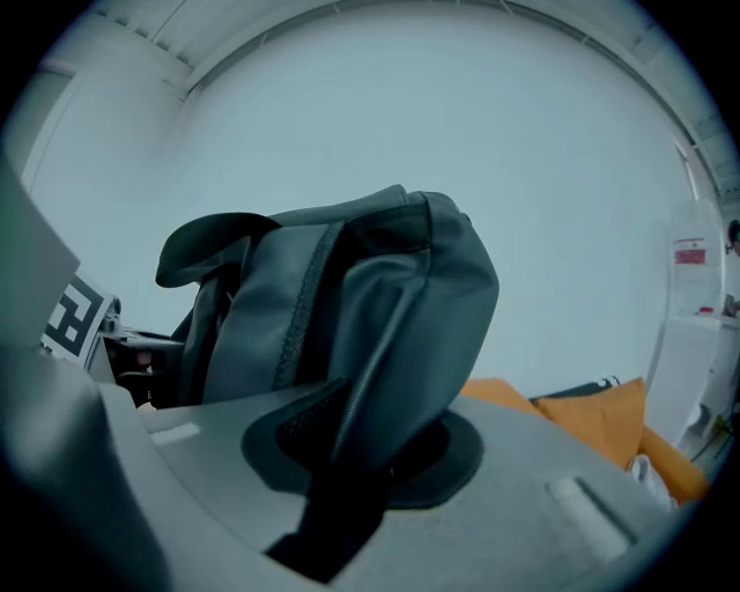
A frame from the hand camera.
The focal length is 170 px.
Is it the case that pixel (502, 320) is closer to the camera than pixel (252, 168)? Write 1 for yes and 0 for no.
1
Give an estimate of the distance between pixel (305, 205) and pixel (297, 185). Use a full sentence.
Pixel (305, 205) and pixel (297, 185) are 7.5 centimetres apart.
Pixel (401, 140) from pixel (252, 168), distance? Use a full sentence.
The distance from pixel (401, 140) to pixel (252, 168) is 50.3 centimetres.
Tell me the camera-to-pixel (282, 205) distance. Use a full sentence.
The depth of pixel (282, 205) is 45.5 centimetres.
